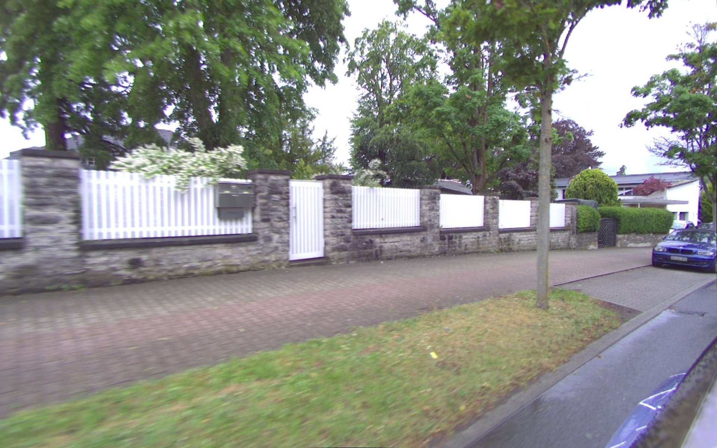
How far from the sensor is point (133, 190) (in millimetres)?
6817

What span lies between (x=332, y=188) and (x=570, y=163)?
202 feet

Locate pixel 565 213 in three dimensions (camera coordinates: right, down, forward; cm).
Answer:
(992, -28, 1733)

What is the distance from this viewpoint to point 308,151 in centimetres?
2151

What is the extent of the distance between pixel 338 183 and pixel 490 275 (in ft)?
13.3

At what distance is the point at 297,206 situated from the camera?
8.11 meters

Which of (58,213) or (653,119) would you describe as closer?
(58,213)

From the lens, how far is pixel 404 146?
30.2 metres

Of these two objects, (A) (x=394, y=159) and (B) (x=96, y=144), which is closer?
(B) (x=96, y=144)

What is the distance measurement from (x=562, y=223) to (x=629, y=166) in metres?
57.5

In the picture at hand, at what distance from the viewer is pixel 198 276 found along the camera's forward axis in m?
6.61

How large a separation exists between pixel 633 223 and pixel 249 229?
23.2 metres

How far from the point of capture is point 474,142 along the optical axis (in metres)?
18.9

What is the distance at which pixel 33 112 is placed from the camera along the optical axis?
38.6 feet

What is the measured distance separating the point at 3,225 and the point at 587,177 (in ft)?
111

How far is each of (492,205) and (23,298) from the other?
12429 millimetres

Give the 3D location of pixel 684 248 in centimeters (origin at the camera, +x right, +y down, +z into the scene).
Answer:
(1101, 91, 1233)

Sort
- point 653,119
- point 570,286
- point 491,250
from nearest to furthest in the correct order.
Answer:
point 570,286 < point 491,250 < point 653,119

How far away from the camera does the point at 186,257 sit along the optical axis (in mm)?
6478

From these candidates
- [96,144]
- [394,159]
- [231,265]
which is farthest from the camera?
[394,159]

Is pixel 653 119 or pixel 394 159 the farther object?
pixel 394 159

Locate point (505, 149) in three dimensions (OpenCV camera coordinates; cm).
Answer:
(851, -381, 2084)

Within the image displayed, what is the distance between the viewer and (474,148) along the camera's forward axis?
62.9 ft
